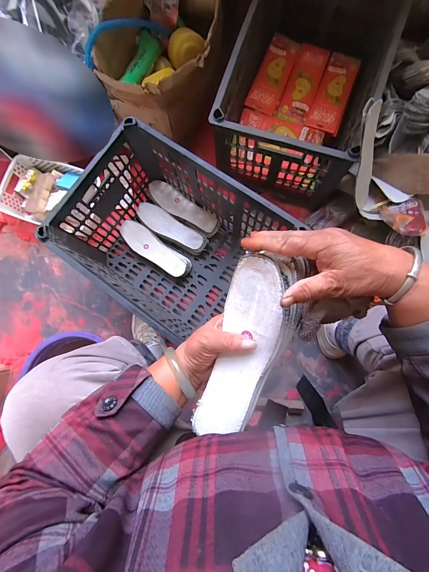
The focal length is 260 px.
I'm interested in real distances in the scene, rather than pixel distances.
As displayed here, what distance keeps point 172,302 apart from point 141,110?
525mm

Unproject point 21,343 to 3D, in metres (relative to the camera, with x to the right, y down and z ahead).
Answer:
(-0.617, 0.185, 0.840)

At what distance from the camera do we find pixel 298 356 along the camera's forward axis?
76.9 cm

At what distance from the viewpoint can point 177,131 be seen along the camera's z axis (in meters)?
0.740

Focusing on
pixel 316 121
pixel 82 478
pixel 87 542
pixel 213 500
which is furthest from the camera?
pixel 316 121

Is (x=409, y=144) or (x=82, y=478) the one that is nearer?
(x=82, y=478)

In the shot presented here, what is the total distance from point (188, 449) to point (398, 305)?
24.9 centimetres

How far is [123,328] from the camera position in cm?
79.8

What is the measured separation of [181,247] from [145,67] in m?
0.492

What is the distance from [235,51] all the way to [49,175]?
61.7 centimetres

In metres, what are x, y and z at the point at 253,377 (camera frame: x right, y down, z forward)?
(0.045, 0.108, 0.310)

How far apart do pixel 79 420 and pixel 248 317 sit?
22.5 cm

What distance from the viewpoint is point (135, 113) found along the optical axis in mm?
701

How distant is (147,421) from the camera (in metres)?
0.304

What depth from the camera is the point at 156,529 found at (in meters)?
0.197

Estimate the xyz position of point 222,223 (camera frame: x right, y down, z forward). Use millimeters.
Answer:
(24, -189, 803)

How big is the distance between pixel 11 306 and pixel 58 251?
0.461 m

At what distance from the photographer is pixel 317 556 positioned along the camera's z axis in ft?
0.520

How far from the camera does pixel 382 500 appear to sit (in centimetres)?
19.6

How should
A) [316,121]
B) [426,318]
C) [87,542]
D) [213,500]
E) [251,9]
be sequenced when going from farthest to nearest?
[316,121] → [251,9] → [426,318] → [213,500] → [87,542]

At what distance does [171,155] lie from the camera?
62.0cm

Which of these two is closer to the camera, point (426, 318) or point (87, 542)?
point (87, 542)
